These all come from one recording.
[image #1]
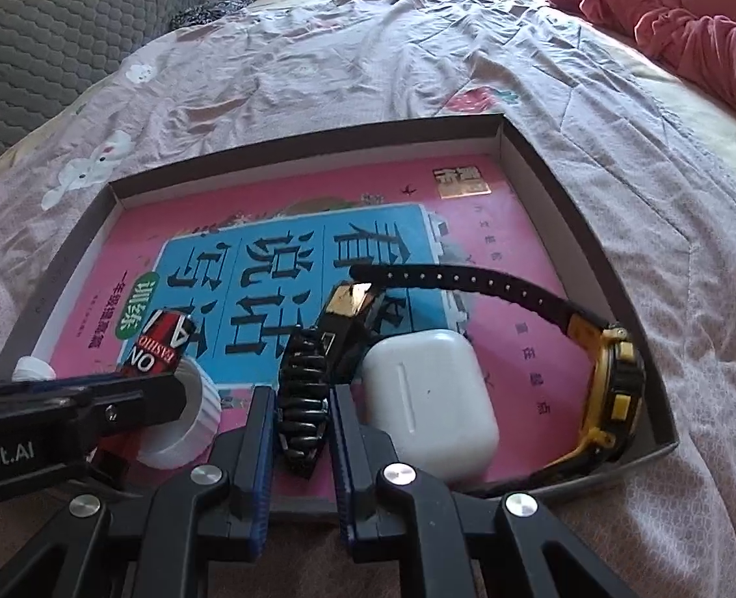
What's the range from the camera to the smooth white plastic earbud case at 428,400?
Its depth is about 13.0 centimeters.
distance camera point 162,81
I'd estimate 49.6 centimeters.
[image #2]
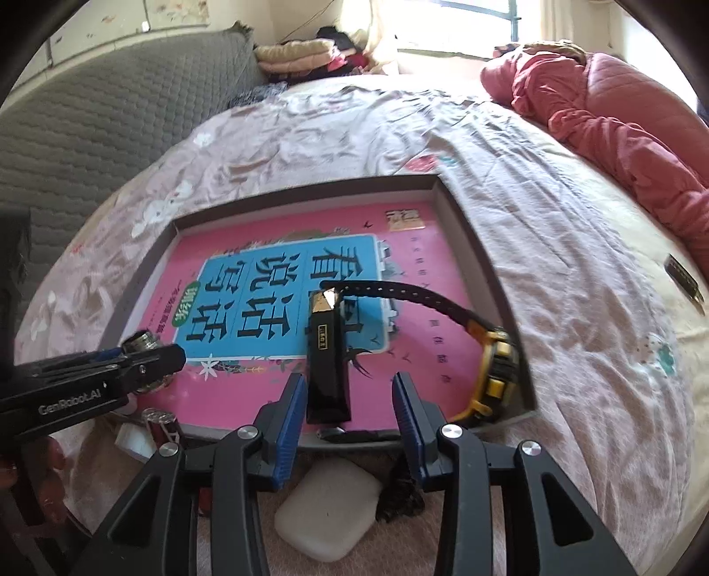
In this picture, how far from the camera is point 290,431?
Point 290,431 sits about 8.4 centimeters away.
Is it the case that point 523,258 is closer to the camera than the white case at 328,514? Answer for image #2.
no
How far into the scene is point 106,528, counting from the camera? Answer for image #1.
That's 5.6 centimeters.
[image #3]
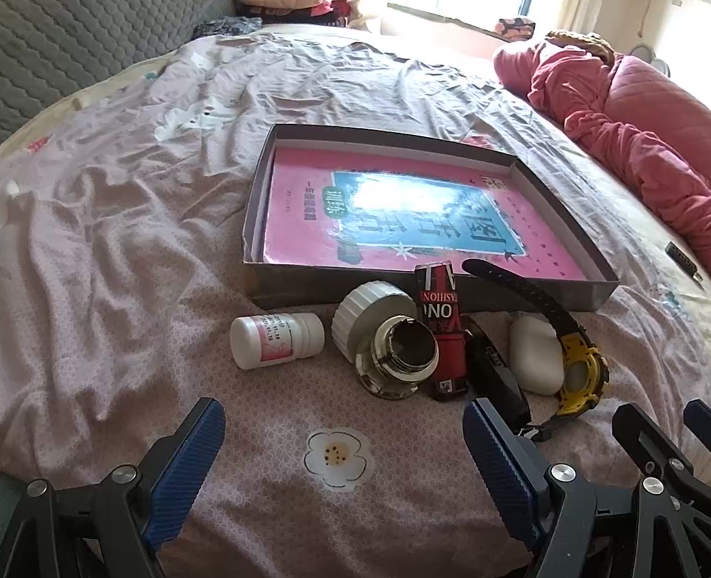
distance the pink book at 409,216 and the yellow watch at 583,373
Around 19.1 centimeters, point to point.
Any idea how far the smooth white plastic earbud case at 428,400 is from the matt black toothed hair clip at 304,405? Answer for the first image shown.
That's roughly 4.1 centimeters.
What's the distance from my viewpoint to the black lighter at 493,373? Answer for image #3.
It's roughly 18.9 centimeters from the lens.
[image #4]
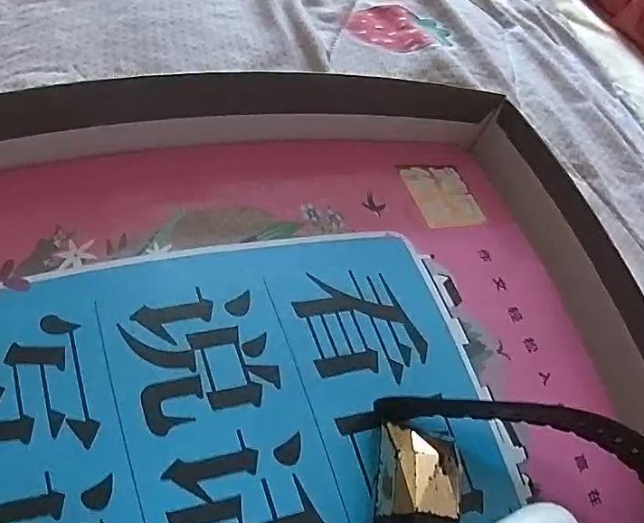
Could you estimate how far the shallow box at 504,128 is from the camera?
23.9 centimeters from the camera.
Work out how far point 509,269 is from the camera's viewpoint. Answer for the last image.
Depth: 21.2 centimeters.
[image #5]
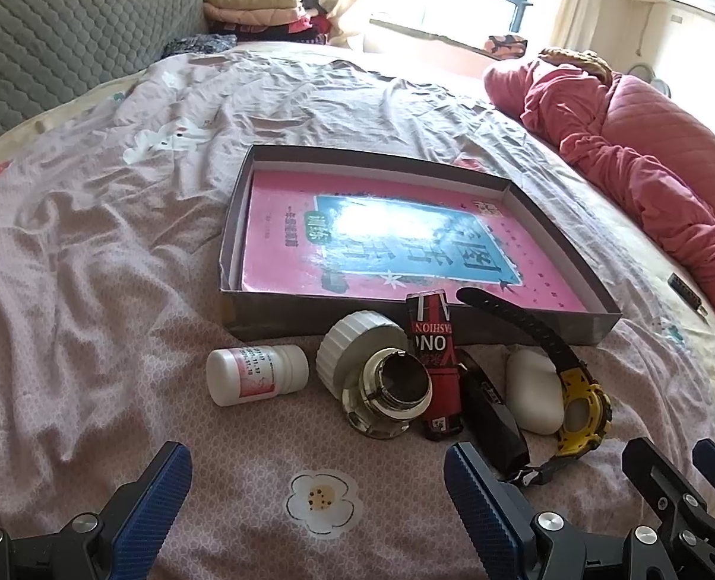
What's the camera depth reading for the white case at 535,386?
It's 21.2 centimeters away.
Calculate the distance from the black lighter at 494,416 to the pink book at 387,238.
That's roughly 17.0 centimeters.
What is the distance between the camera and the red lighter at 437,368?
Close to 18.7 centimeters.
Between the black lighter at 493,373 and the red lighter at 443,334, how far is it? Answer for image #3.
It's about 4.0 centimeters.
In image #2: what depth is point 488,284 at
It's about 15.9 centimeters away.
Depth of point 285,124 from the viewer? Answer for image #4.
20.8 centimeters.
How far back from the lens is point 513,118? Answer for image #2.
Somewhere near 50.4 centimeters.
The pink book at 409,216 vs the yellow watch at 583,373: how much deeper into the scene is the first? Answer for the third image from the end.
Depth difference is 9.6 centimeters.
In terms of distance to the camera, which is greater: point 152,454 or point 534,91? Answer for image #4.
Point 534,91 is deeper.
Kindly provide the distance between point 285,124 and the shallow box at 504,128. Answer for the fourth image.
I'd say 10.0 centimeters.
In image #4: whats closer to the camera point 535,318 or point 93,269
Point 93,269 is closest.
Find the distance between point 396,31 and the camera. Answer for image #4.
Point 396,31 sits about 32.4 centimeters away.
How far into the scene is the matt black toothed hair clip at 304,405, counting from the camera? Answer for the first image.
12.6 centimeters from the camera.
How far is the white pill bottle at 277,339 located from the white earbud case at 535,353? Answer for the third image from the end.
About 16.9 centimeters.
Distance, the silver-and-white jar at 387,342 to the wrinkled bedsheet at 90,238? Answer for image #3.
Around 24.9 centimeters.
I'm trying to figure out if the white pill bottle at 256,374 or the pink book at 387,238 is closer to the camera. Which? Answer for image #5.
The white pill bottle is in front.
